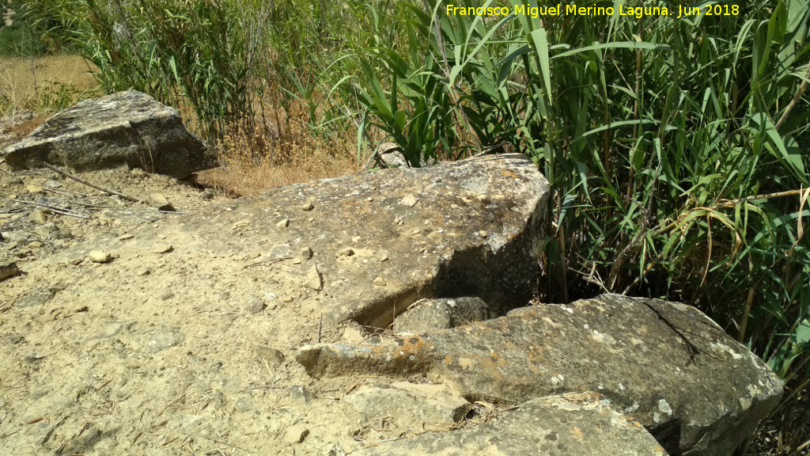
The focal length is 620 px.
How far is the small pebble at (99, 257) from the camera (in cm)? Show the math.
Opposite edges: (87, 255), (113, 258)
Physical span ≈ 9.8 cm
Apparent span = √((113 − 87)² + (258 − 255)²) = 26 px
Depth = focal length × physical span / apparent span = 620 × 9.8 / 26 = 233.7 cm
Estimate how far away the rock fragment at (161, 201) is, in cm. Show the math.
Opposite edges: (148, 196), (176, 210)
Physical span ≈ 16.2 cm
Apparent span = √((176 − 148)² + (210 − 196)²) = 31 px
Depth = focal length × physical span / apparent span = 620 × 16.2 / 31 = 324.0 cm
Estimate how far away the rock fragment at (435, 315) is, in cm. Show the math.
Opposite edges: (393, 320), (490, 311)
Physical span ≈ 33.0 cm
Apparent span = √((490 − 393)² + (320 − 311)²) = 97 px
Depth = focal length × physical span / apparent span = 620 × 33.0 / 97 = 210.9 cm
